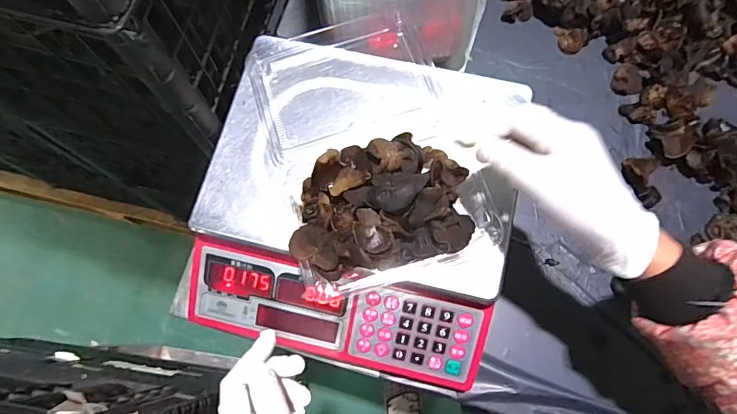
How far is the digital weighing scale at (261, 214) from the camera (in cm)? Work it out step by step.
Edges: (392, 58), (328, 362)
True span ≈ 31.4 cm
Apparent span = √((392 − 328)² + (362 − 58)²) = 311 px
Focal length ≈ 470 px
Distance from the camera = focal length × true span / apparent span = 470 × 31.4 / 311 = 47.5 cm
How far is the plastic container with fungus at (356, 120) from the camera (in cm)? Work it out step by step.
Edges: (385, 12), (383, 286)
True span ≈ 25.2 cm
Apparent span = √((385 − 383)² + (286 − 12)²) = 274 px
Distance from the camera = focal length × true span / apparent span = 470 × 25.2 / 274 = 43.2 cm
